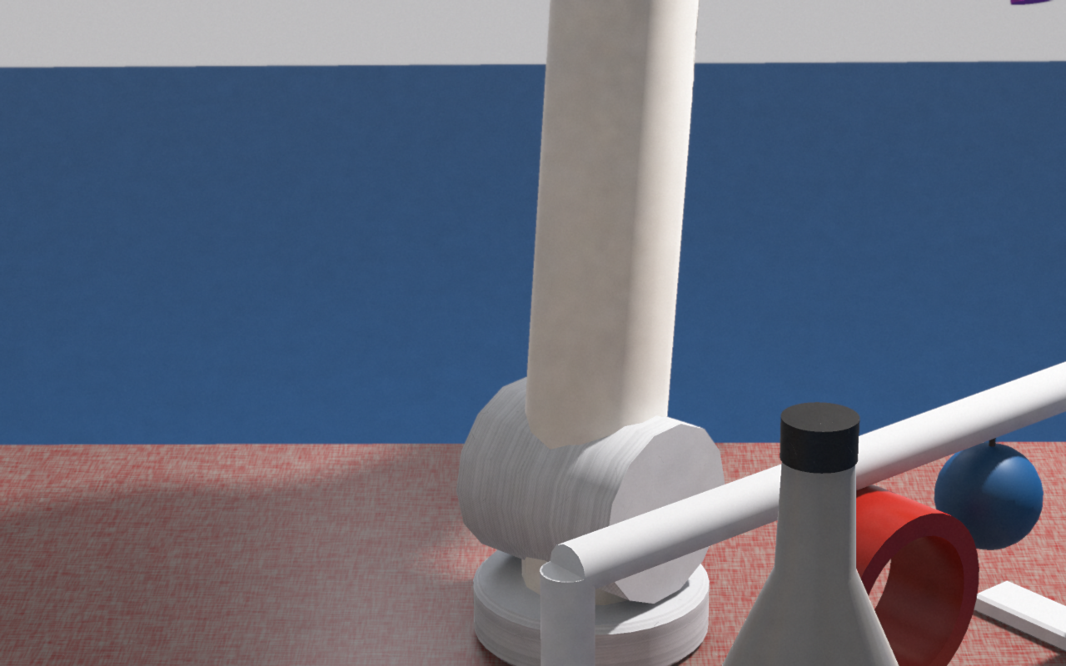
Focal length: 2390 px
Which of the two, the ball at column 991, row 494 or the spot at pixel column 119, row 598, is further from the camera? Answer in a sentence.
It's the spot at pixel column 119, row 598.
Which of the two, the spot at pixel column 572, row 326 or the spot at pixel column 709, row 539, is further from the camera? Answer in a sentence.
It's the spot at pixel column 572, row 326.
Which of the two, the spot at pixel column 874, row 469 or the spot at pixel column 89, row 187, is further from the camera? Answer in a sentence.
It's the spot at pixel column 89, row 187.
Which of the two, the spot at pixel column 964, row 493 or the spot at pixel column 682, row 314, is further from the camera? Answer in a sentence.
It's the spot at pixel column 682, row 314.
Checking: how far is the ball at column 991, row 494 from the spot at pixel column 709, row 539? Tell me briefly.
Straight line: 20 centimeters.
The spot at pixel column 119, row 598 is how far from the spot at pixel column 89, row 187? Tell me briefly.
Close to 322 centimeters.
